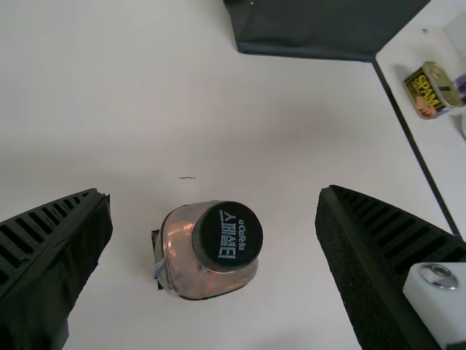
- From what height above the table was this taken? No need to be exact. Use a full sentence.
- The lens's height over the table is 0.32 metres.
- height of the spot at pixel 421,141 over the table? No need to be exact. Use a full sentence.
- Measured up from the table, the spot at pixel 421,141 is at 0.00 metres.
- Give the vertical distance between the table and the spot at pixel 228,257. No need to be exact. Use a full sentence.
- The spot at pixel 228,257 is 0.17 metres above the table.
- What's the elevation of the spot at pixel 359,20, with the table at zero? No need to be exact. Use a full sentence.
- Relative to the table, the height of the spot at pixel 359,20 is 0.08 metres.
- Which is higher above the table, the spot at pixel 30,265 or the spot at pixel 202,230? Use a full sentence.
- Of the spot at pixel 30,265 and the spot at pixel 202,230, the spot at pixel 30,265 is higher.
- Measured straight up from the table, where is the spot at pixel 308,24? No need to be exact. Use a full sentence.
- Measured up from the table, the spot at pixel 308,24 is at 0.06 metres.
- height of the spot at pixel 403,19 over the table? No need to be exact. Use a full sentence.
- Relative to the table, the height of the spot at pixel 403,19 is 0.10 metres.
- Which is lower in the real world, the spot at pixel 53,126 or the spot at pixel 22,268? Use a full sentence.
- Of the spot at pixel 53,126 and the spot at pixel 22,268, the spot at pixel 53,126 is lower.
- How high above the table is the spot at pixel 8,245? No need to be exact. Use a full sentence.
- Relative to the table, the height of the spot at pixel 8,245 is 0.22 metres.
